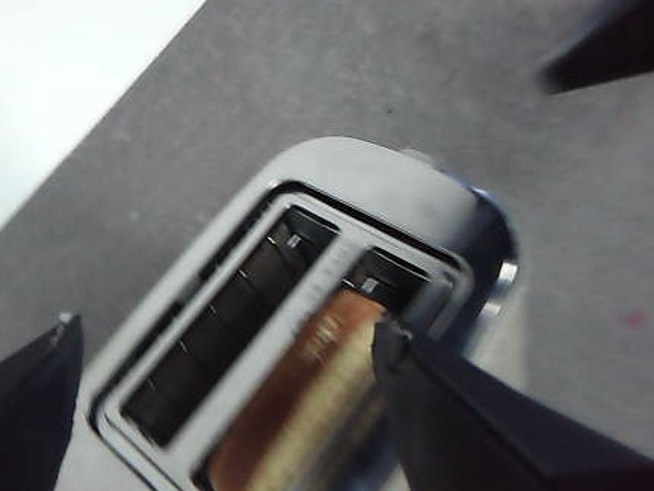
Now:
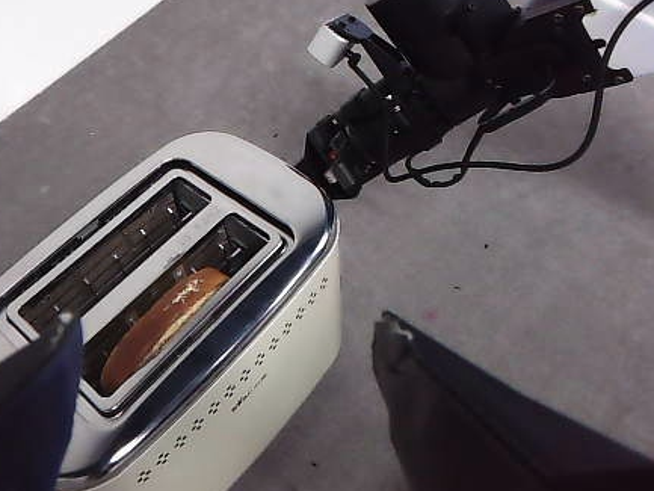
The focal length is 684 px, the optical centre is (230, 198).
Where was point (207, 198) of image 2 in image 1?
[334, 229]
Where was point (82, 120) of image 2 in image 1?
[163, 128]
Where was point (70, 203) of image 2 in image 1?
[164, 228]
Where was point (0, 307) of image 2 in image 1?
[96, 406]
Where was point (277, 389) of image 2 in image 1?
hidden
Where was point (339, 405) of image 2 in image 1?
hidden
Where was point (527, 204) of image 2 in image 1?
out of view
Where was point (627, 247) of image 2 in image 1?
out of view
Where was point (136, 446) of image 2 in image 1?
out of view
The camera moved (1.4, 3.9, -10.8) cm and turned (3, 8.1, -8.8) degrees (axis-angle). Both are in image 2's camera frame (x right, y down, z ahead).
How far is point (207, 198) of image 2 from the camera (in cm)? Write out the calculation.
In image 1: (334, 229)
Lens distortion: small
Corrected for the turn = (334, 229) rotated by (-3, -8.1, 8.8) degrees = (228, 272)
Parallax in y = 272 − 198 = 74 px
Pixels from centre = 272 − 198 = 74 px
Depth = (focal length × move down − pixels from centre × move ahead) / parallax = (684 × 3.9 − 74 × (-10.8)) / 74 = (2667.6 − (-799.2)) / 74 = 3466.8 / 74 = 46.8 cm
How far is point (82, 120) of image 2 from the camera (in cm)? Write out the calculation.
In image 1: (163, 128)
Lens distortion: small
Corrected for the turn = (163, 128) rotated by (-3, -8.1, 8.8) degrees = (73, 146)
Parallax in y = 146 − 120 = 26 px
Pixels from centre = 146 − 198 = -52 px
Depth = (focal length × move down − pixels from centre × move ahead) / parallax = (684 × 3.9 − (-52) × (-10.8)) / 26 = (2667.6 − 561.6) / 26 = 2106 / 26 = 81.0 cm
